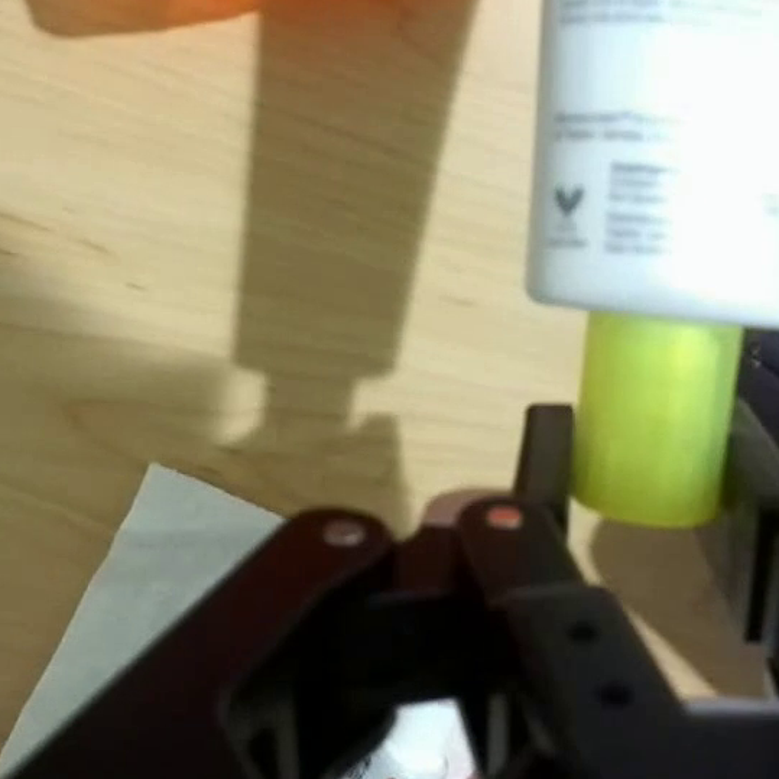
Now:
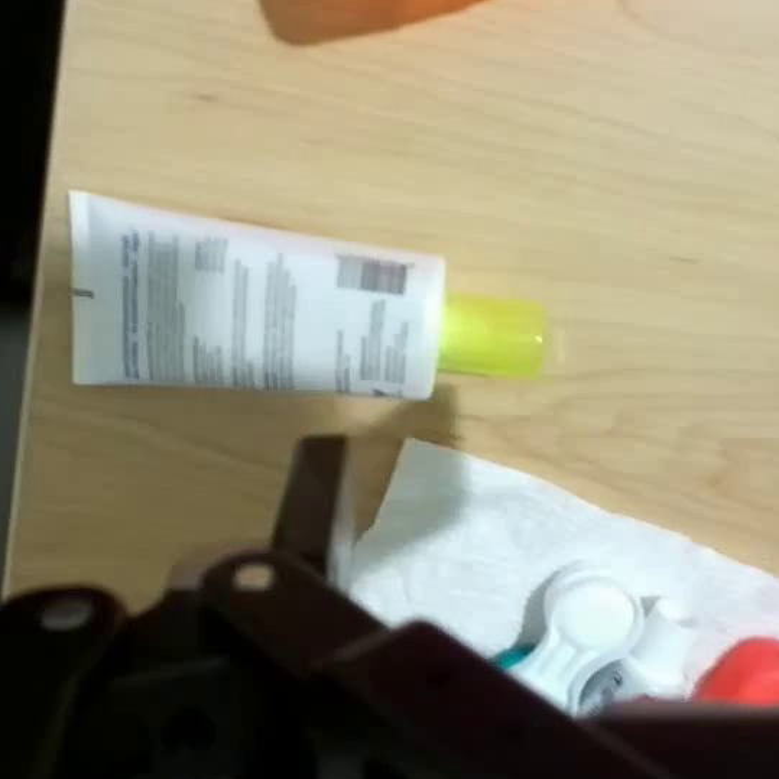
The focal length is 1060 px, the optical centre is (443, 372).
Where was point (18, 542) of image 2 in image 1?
out of view
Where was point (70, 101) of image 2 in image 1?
out of view
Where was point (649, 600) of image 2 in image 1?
hidden
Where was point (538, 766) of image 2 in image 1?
on the gripper
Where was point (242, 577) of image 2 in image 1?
on the gripper
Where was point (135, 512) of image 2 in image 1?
out of view
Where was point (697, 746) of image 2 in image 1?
on the gripper
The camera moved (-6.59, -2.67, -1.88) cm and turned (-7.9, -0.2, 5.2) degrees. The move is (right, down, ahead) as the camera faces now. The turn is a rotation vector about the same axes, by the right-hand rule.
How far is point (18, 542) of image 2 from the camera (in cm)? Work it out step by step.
In image 1: out of view, so can't triangulate
Depth ~ 31.4 cm
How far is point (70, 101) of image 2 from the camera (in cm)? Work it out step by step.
In image 1: out of view, so can't triangulate
Depth ~ 26.9 cm
